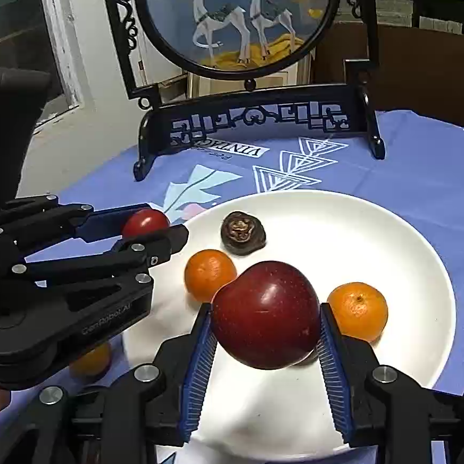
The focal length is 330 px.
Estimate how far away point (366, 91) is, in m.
0.458
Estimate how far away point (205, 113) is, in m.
0.504
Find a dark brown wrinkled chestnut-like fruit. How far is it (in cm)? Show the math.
Position in the image: (243, 231)
Edge pixels: (221, 242), (261, 223)
Apparent size = sqrt((261 - 221)**2 + (242 - 223)**2) = 44 px
Actual size ~ 4.2 cm
Distance from the camera = focal length * actual size / apparent size = 330 * 4.2 / 44 = 31.5 cm
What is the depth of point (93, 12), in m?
1.001
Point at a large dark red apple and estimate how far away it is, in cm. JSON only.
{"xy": [266, 313], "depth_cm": 10.0}
